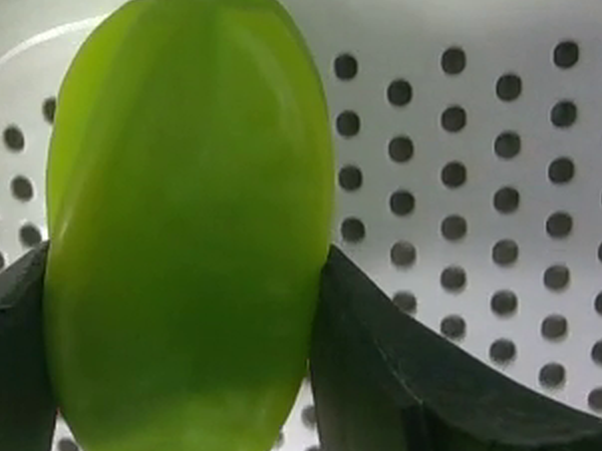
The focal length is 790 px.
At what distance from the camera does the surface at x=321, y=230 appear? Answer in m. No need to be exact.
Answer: 0.14 meters
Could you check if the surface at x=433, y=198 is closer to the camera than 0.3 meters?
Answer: yes
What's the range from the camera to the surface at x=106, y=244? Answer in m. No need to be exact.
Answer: 0.13 meters
